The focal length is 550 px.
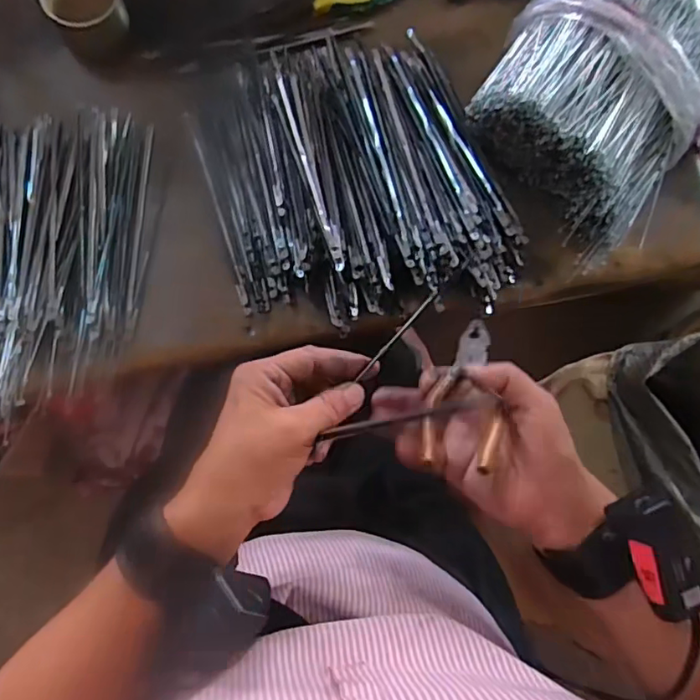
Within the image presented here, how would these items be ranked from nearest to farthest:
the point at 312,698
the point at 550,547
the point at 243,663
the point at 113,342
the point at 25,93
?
the point at 312,698
the point at 243,663
the point at 550,547
the point at 113,342
the point at 25,93

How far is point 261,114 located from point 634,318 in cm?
98.9

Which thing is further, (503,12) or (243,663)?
(503,12)

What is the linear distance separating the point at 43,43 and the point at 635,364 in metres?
0.659

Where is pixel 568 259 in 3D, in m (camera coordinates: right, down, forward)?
(0.191, -0.078, 0.488)

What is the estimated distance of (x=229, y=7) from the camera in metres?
0.511

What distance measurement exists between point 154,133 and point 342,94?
0.172 meters

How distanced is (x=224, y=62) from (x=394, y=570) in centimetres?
45.8

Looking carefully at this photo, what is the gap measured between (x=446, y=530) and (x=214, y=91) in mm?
444

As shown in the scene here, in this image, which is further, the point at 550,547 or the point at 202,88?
the point at 202,88

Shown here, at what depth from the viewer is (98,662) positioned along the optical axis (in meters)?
0.287

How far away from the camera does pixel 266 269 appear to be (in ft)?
1.513

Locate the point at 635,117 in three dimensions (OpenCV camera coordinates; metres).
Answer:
(0.229, -0.186, 0.455)

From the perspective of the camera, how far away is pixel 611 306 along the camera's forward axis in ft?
3.996

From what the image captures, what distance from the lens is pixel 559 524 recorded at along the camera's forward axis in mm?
340

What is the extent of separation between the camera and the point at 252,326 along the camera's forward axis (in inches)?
18.39

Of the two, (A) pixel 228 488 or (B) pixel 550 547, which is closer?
(A) pixel 228 488

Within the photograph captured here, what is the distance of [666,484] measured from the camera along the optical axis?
0.548 meters

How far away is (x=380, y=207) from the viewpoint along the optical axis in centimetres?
43.9

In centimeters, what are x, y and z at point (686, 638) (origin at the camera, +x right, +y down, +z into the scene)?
(19.3, 16.6, 31.5)

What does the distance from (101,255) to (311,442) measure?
0.262 meters

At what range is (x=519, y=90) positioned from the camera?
43.5 cm

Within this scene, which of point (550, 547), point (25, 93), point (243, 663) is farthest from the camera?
point (25, 93)
